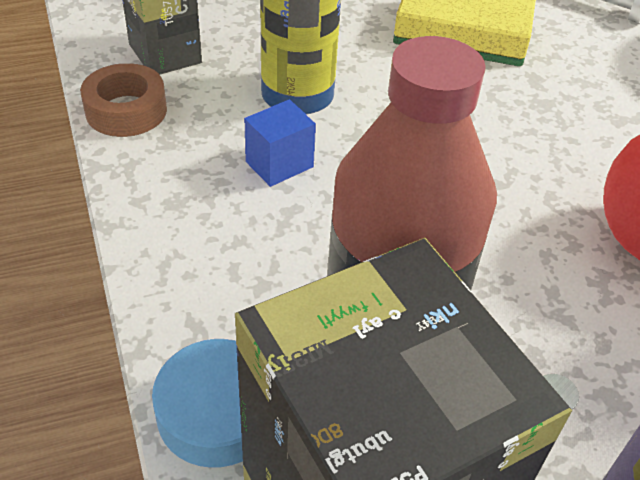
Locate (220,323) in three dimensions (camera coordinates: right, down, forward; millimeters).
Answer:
(-50, 42, 397)

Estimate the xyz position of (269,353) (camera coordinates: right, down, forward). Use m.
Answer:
(-0.015, 0.033, 0.231)

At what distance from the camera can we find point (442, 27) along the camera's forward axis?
0.555m

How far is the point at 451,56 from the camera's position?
0.833 feet

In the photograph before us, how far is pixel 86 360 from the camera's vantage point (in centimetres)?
128.6

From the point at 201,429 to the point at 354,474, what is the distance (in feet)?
0.465

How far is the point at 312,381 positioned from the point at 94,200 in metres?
0.268

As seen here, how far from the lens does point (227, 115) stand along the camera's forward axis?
1.676 feet

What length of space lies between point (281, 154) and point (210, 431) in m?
0.180

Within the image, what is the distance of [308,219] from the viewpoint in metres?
0.450

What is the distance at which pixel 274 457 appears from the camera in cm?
26.0

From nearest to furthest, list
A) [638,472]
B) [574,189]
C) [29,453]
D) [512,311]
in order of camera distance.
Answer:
1. [638,472]
2. [512,311]
3. [574,189]
4. [29,453]

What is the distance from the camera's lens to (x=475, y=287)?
42.1 cm

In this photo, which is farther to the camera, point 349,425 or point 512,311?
point 512,311

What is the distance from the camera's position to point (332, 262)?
31.0 cm

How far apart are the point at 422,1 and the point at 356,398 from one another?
414mm

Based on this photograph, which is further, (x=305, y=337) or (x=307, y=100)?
(x=307, y=100)
